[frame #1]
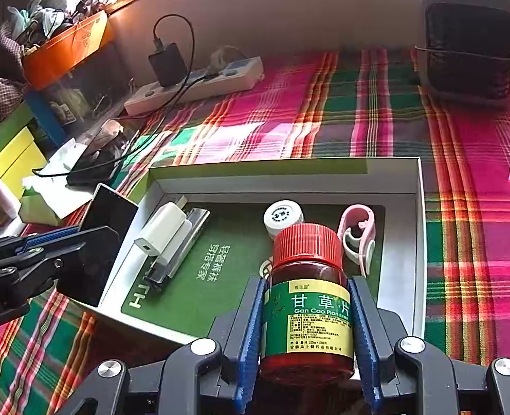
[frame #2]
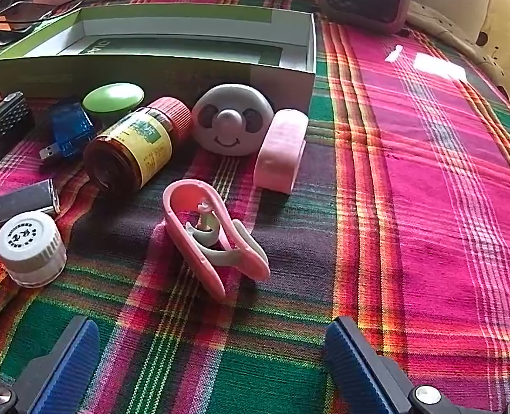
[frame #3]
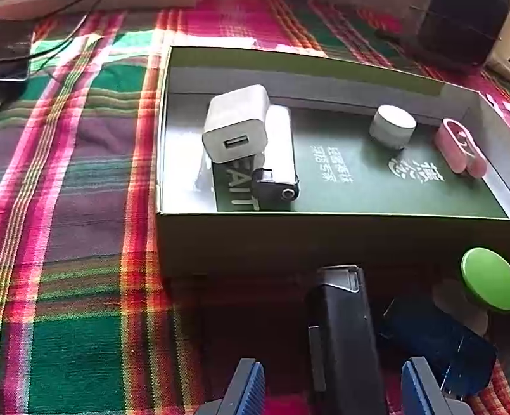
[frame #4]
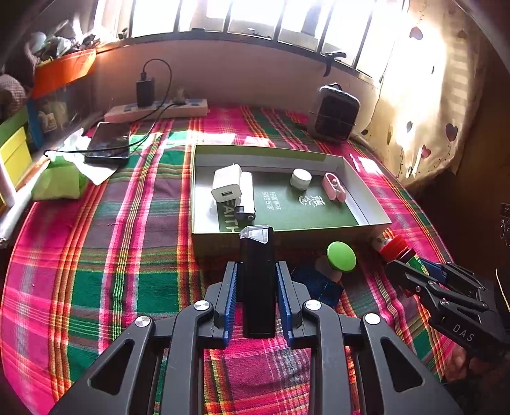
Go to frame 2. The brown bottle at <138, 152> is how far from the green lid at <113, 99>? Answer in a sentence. Measured point to point, the green lid at <113, 99> and the brown bottle at <138, 152> are 47 millimeters apart.
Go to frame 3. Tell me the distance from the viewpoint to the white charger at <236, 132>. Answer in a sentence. From the lens, the white charger at <236, 132> is about 191 millimeters away.
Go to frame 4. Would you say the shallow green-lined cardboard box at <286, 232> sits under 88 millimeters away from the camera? No.
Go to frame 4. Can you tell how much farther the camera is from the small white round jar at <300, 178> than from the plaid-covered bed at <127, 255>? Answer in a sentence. The depth gap between the plaid-covered bed at <127, 255> and the farther small white round jar at <300, 178> is 100 millimeters.
